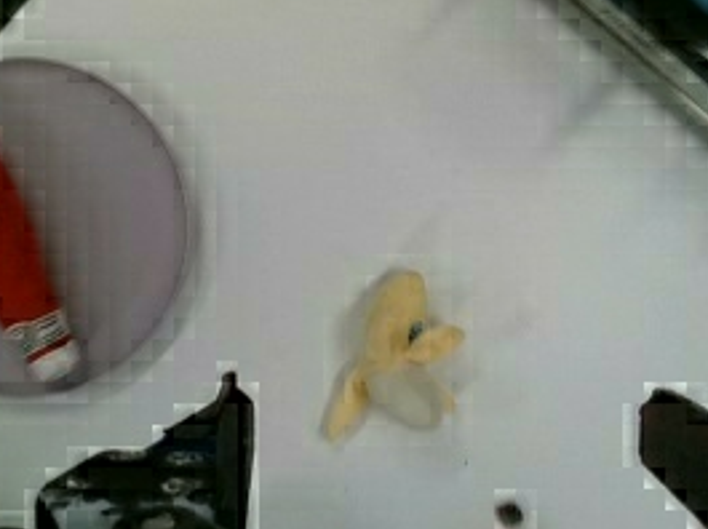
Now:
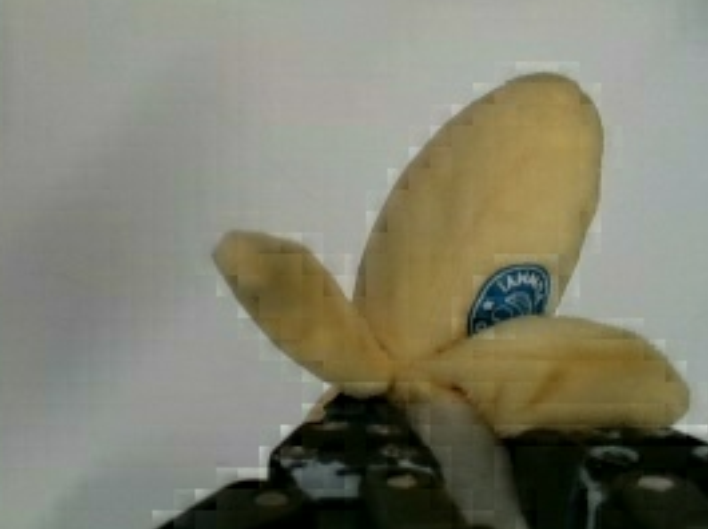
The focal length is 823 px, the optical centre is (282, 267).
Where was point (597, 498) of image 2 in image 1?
on the gripper
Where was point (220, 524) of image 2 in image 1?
on the gripper
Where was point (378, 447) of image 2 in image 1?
on the gripper
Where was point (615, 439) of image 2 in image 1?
on the gripper
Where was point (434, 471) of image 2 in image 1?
on the gripper
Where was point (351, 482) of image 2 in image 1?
on the gripper
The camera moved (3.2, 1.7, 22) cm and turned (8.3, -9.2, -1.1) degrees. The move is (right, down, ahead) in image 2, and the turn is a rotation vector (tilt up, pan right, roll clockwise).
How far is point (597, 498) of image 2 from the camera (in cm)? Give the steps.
Same point in image 1: it moves with the camera, so can't triangulate
Depth by eye ~ 12.5 cm
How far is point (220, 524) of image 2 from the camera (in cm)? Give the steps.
Same point in image 1: it moves with the camera, so can't triangulate
Depth by eye ~ 10.1 cm
